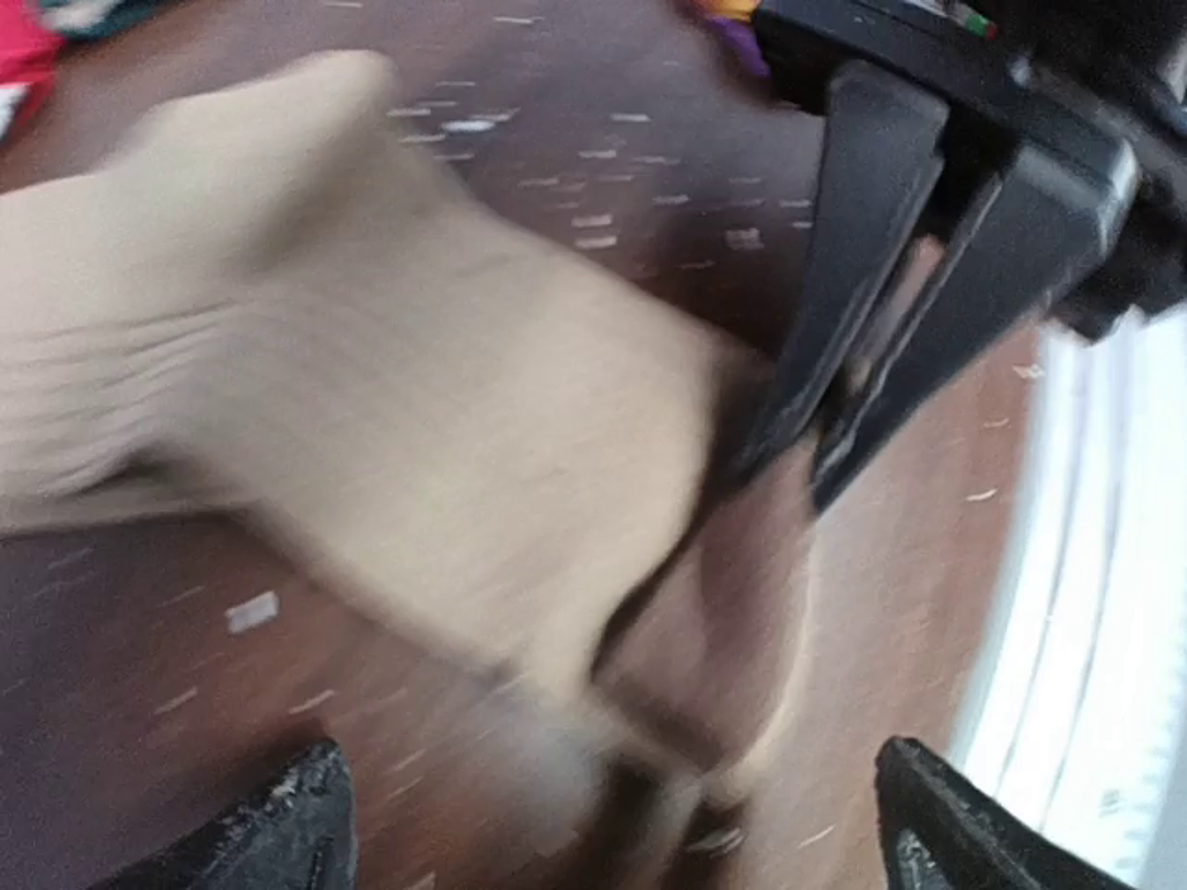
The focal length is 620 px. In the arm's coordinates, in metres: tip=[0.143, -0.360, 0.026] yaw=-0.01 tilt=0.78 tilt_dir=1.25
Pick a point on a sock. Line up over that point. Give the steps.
Sock: pixel (371, 408)
Where the gripper would land: (588, 761)
Error right in the picture ≈ -0.045 m
Error up in the picture ≈ 0.066 m
Picture right, in the arm's axes = (cos(yaw), sin(yaw)) = (cos(-0.01), sin(-0.01)) = (1.000, -0.010)
Picture up, in the arm's axes = (-sin(yaw), cos(yaw)) = (0.010, 1.000)
Move = error right × picture right + error up × picture up = -0.045 × (1.000, -0.010) + 0.066 × (0.010, 1.000) = (-0.044, 0.066) m
Goal = tip + move = (0.143, -0.360) + (-0.044, 0.066) = (0.099, -0.294) m
Distance to move = √((-0.044)² + 0.066²) = 0.079 m
Already lined up (within 0.02 m)? 0.079 ≥ 0.02, so no
